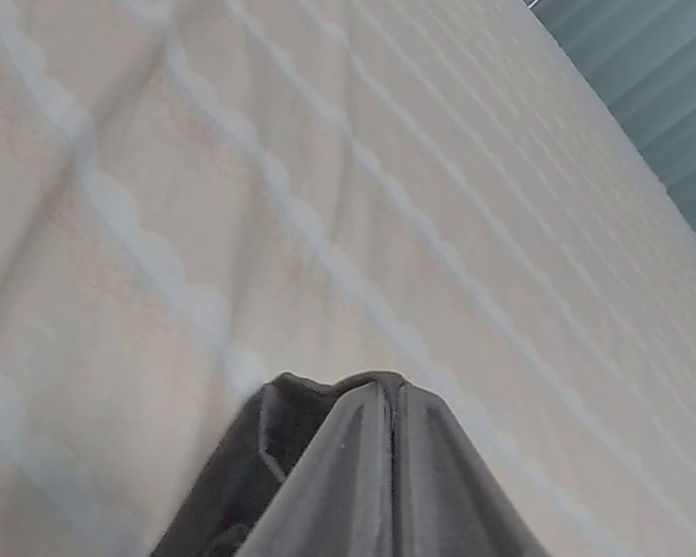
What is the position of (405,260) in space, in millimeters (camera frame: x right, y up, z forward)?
(33, 10, 272)

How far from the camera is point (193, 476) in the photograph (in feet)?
0.518

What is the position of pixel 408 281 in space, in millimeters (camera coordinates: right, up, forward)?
(34, -2, 266)

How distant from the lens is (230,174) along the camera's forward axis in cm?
21.4

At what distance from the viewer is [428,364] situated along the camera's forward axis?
250 millimetres

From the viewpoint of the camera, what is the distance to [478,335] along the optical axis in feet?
0.938

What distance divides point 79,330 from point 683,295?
83.6cm

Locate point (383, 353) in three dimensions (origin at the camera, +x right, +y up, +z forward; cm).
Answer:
(1.7, -3.7, 23.4)

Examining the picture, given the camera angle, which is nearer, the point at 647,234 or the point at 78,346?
the point at 78,346

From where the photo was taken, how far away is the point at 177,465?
15.6 centimetres

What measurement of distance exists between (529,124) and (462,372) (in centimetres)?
39.0

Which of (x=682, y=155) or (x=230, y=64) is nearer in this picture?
(x=230, y=64)

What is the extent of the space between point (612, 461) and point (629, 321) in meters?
0.191

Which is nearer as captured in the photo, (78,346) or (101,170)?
(78,346)

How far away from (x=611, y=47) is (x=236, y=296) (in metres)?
1.532

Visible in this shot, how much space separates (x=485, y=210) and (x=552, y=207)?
140 millimetres

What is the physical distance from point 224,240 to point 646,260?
635mm

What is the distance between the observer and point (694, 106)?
117.6 cm

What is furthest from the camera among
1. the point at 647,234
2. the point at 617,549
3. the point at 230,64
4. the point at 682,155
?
the point at 682,155

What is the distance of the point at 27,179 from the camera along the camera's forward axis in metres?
0.151

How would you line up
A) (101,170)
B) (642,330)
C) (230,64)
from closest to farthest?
1. (101,170)
2. (230,64)
3. (642,330)

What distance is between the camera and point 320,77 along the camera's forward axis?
29.1cm

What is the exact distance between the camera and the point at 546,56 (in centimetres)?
80.8
